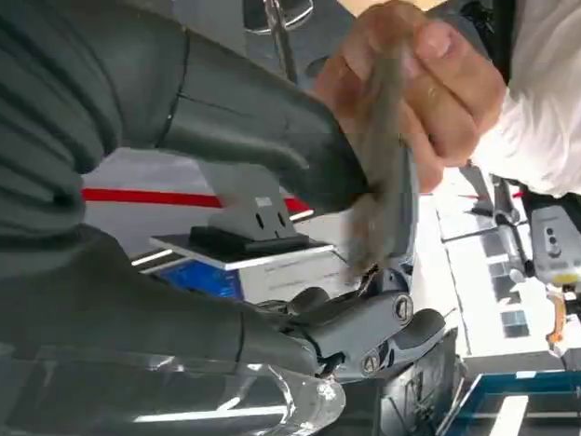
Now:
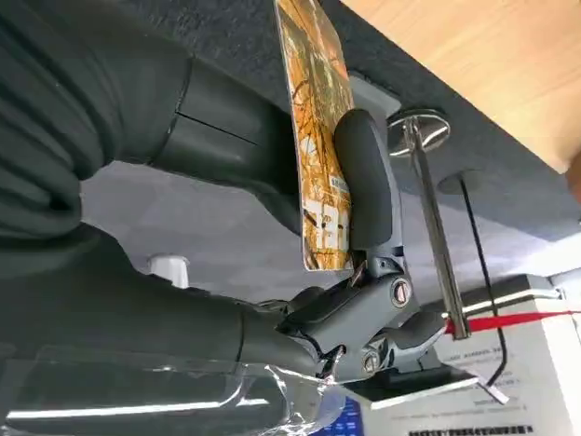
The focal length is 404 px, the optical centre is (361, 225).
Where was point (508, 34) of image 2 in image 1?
out of view
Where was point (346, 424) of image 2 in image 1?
hidden
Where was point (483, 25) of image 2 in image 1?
out of view
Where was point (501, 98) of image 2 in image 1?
out of view
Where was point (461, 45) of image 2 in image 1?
out of view
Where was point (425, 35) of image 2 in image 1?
out of view
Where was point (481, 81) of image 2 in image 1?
out of view
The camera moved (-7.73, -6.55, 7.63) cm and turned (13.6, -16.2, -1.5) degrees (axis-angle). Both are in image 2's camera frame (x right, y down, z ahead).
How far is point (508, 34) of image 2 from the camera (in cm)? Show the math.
Match in image 1: out of view, so can't triangulate
Depth ≈ 33.5 cm
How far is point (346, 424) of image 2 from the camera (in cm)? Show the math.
Match in image 1: hidden, so can't triangulate
Depth ≈ 598.0 cm
